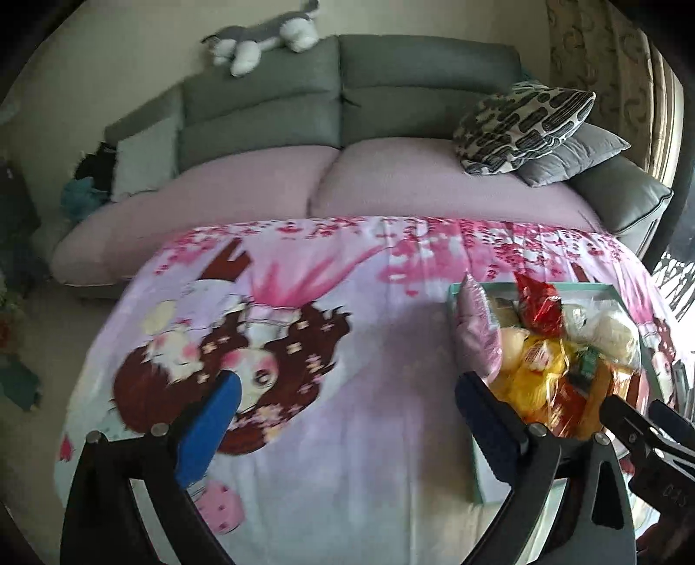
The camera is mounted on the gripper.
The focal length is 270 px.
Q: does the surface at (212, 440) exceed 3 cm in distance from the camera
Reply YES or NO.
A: YES.
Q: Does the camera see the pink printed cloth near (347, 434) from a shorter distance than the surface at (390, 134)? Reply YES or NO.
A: YES.
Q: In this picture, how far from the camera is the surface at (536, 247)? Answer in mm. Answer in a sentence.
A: Relative to the camera, the surface at (536, 247) sits at a depth of 360 mm.
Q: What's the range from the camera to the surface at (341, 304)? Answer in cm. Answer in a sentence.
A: The surface at (341, 304) is at a depth of 31.7 cm.
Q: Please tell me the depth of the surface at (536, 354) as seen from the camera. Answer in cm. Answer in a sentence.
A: The surface at (536, 354) lies at roughly 19.3 cm from the camera.
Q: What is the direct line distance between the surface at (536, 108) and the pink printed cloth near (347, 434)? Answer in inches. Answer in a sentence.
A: The Euclidean distance from the surface at (536, 108) to the pink printed cloth near (347, 434) measures 28.1 in.
